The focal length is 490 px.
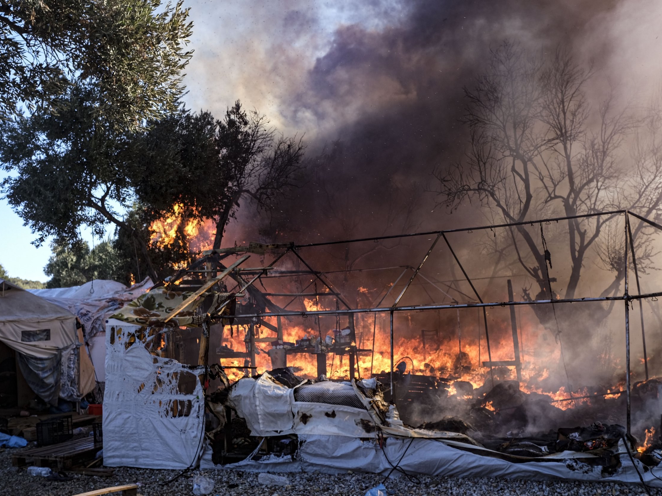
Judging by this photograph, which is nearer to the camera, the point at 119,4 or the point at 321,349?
the point at 119,4

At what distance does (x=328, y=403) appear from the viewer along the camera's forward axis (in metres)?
8.97

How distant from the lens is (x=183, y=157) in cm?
2021

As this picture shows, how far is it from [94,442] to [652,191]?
22594mm

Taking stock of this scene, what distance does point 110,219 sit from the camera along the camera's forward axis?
1787cm

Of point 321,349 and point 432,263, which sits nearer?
point 321,349

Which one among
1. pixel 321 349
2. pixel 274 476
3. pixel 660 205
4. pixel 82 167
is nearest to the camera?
pixel 274 476

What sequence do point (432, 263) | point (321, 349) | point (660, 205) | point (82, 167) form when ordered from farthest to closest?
point (432, 263) > point (660, 205) > point (82, 167) > point (321, 349)

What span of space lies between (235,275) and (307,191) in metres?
18.5

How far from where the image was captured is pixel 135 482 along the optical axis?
8769 mm

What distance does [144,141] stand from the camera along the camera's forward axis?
1807 cm

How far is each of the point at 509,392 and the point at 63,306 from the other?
15450 mm

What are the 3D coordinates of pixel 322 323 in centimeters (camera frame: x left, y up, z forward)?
(41, -395, 2547)

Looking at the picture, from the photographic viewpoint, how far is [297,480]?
8671mm

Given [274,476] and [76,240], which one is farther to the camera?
[76,240]

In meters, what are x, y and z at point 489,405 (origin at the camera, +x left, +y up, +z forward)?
(-3.98, -3.97, 12.19)

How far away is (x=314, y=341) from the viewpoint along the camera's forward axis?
571 inches

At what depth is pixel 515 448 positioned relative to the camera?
872cm

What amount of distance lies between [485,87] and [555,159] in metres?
5.42

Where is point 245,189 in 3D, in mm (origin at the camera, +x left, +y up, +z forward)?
(4323, 2998, 24938)

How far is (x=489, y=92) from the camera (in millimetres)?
24978

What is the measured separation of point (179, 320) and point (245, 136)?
55.5 feet

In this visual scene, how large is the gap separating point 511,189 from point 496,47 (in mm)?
8311
